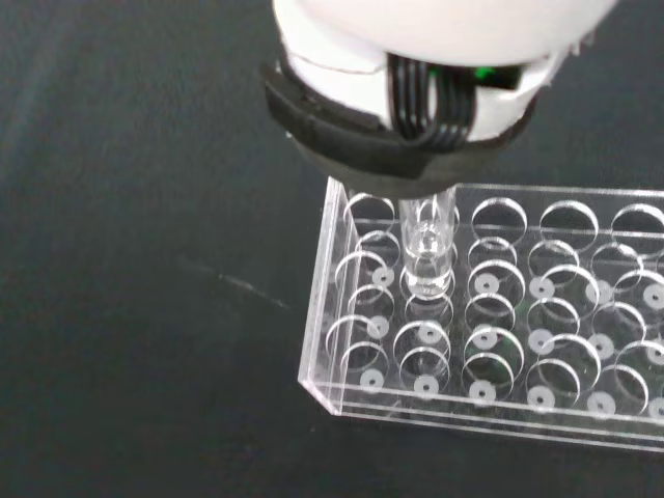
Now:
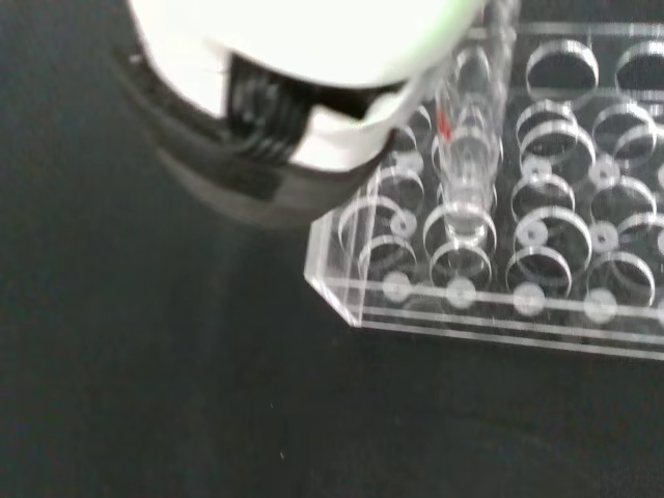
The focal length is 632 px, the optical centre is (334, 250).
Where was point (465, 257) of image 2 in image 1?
[428, 358]
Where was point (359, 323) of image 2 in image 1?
[339, 413]
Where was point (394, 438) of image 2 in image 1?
out of view
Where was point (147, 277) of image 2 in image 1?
[159, 374]
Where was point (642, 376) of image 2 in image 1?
[573, 461]
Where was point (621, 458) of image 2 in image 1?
out of view
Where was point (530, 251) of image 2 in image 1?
[481, 355]
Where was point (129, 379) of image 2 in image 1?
[140, 464]
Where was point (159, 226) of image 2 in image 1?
[170, 329]
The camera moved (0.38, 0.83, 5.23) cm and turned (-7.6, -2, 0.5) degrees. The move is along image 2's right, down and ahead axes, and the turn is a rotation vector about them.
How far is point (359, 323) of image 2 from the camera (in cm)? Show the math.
Same point in image 1: (339, 413)
Lens distortion: small
Without the rotation = (339, 413) rotated by (7.6, 2, -0.5) degrees = (362, 326)
Disparity in x = 362 − 359 = 3 px, too small to triangulate
Depth by eye ≈ 23.8 cm
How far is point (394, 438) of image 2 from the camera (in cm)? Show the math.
Same point in image 1: out of view, so can't triangulate
Depth by eye ≈ 22.8 cm
